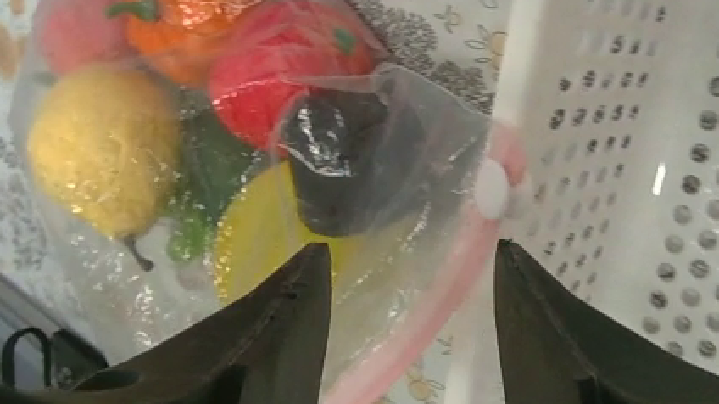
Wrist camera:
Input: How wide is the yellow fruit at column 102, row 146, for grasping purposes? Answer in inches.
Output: 3
